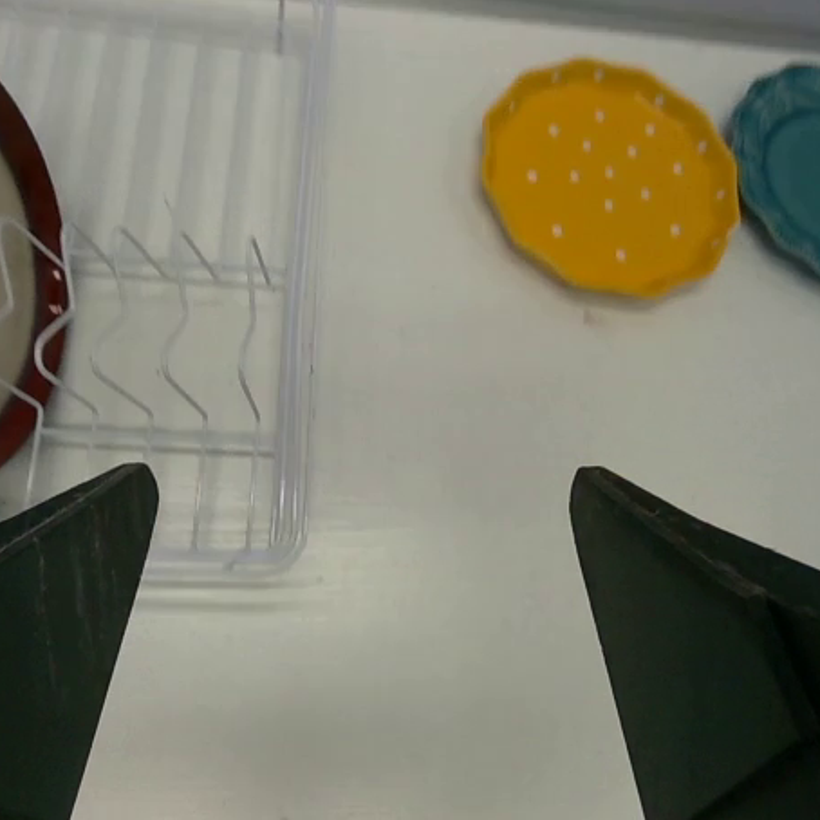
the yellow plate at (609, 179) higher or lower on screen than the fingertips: Higher.
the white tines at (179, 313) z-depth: 0.441 m.
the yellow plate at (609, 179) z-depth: 0.508 m.
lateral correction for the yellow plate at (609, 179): Right.
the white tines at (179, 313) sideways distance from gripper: 0.126 m to the left.
